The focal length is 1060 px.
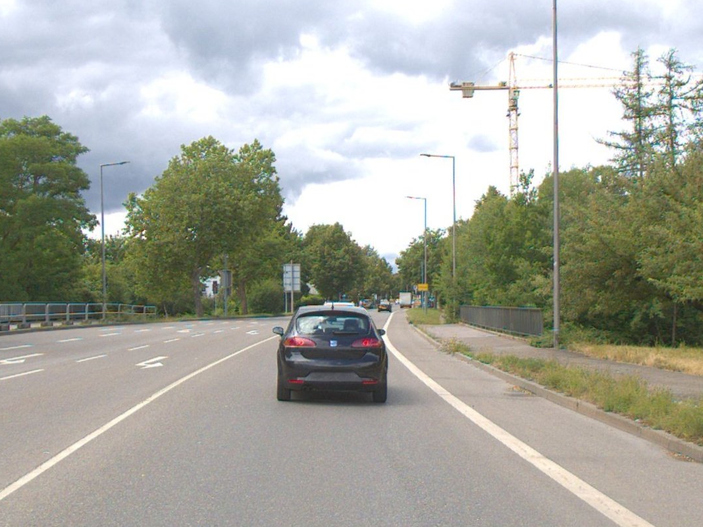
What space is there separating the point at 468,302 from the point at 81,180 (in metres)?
23.5

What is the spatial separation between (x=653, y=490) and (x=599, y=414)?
6.00m

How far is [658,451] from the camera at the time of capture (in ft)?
36.3

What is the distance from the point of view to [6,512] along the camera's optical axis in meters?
7.28

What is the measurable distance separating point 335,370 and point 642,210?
17373mm

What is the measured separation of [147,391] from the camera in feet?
54.6

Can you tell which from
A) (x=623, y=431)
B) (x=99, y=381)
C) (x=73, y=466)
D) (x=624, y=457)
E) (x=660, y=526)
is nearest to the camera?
(x=660, y=526)

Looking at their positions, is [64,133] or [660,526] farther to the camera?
[64,133]

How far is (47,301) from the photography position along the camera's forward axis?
5748cm

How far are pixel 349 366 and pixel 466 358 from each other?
1254 cm

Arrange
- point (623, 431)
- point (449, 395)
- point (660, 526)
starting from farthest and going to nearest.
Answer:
1. point (449, 395)
2. point (623, 431)
3. point (660, 526)

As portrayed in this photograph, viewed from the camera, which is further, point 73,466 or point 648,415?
point 648,415

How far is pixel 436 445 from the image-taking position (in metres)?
11.2

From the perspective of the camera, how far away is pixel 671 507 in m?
8.00

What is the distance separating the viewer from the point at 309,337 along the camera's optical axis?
51.3ft

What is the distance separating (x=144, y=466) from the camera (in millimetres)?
9461

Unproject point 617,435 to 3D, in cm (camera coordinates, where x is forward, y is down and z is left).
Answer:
(1236, 189, -307)

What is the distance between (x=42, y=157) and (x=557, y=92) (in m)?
37.1

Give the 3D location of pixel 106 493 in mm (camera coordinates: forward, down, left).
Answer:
(8098, 1696, 1893)

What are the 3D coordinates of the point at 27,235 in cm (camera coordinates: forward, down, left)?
(5783, -145, 1778)

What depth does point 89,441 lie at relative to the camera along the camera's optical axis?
10870mm

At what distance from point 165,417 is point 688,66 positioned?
5623 cm

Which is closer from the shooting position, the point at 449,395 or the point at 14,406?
the point at 14,406
